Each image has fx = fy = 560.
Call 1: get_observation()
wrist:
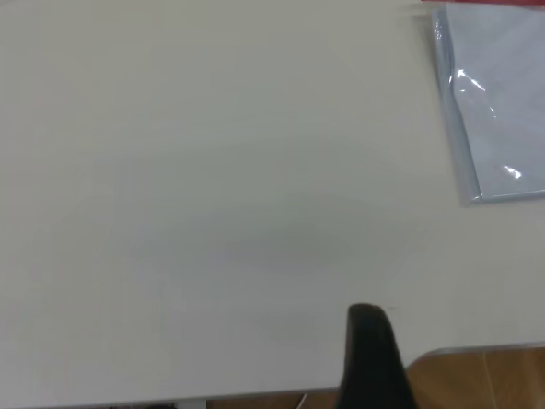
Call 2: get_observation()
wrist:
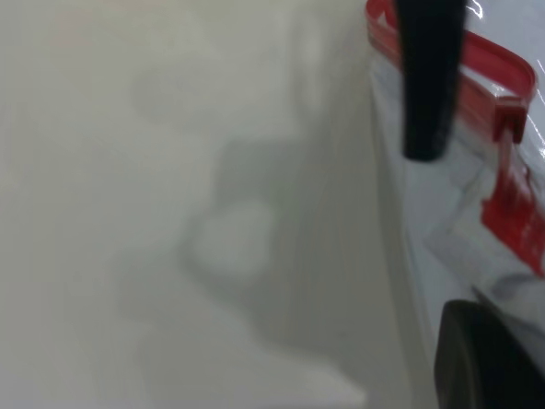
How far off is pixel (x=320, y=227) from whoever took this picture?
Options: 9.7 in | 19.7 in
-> 9.7 in
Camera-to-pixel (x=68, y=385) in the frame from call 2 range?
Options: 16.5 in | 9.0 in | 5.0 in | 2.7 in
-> 9.0 in
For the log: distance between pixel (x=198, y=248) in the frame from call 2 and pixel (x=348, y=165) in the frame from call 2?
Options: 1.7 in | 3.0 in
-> 3.0 in
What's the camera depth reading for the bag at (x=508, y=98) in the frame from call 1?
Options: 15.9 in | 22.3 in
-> 22.3 in
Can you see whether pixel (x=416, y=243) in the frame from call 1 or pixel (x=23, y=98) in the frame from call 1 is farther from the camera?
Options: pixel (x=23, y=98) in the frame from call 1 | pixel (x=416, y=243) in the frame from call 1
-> pixel (x=23, y=98) in the frame from call 1
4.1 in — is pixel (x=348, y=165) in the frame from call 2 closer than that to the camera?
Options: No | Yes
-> No
